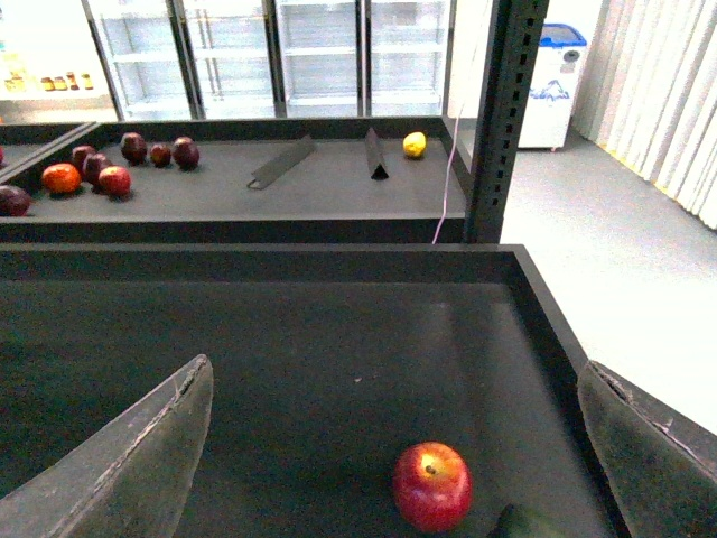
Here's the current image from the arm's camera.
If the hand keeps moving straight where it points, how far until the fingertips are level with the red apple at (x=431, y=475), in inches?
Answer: Approx. 8.2 in.
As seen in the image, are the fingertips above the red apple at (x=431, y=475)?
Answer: Yes.
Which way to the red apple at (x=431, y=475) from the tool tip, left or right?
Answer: Right.
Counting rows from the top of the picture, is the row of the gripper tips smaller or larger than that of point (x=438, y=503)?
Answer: Smaller.
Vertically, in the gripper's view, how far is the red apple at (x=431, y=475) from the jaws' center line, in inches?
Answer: Down by 12.9 in.
